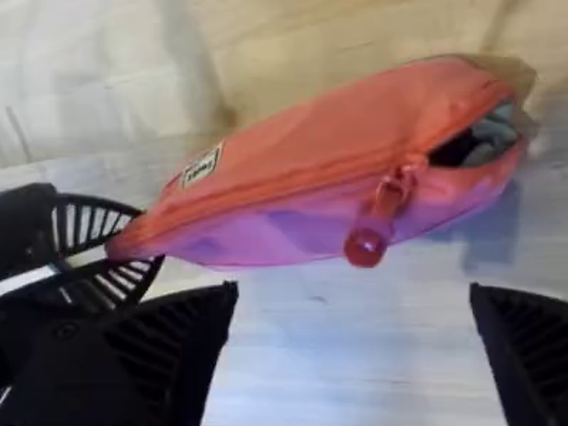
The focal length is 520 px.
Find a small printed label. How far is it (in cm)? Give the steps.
Position in the image: (201, 168)
Edges: (181, 182), (219, 155)
Size in pixels = sqrt((219 - 181)^2 + (182 - 155)^2) = 47 px
Real size ≈ 2.7 cm
Distance from the camera = focal length * real size / size in pixels = 520 * 2.7 / 47 = 29.9 cm
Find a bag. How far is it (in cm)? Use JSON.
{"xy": [387, 157], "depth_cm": 20.7}
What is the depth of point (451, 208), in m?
0.217
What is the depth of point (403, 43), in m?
0.270
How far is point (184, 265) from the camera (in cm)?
38.8
